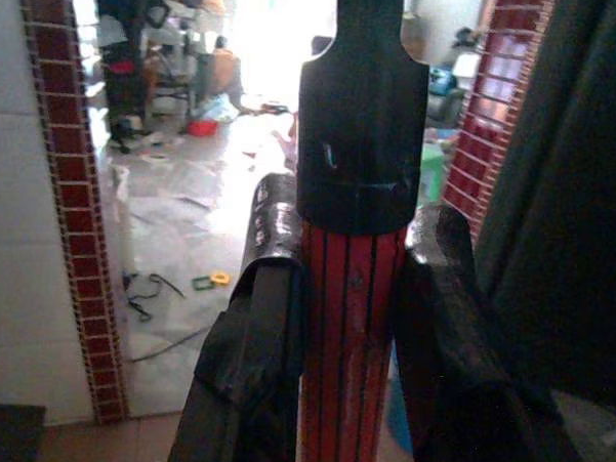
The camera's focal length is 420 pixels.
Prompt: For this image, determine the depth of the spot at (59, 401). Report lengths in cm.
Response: 94.9 cm

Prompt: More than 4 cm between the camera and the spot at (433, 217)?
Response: yes

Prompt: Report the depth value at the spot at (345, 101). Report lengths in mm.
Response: 65 mm

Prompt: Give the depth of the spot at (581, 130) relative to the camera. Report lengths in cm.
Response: 91.7 cm

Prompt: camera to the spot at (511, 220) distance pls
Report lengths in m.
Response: 1.052 m

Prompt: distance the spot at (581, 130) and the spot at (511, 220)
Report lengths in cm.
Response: 25.9 cm

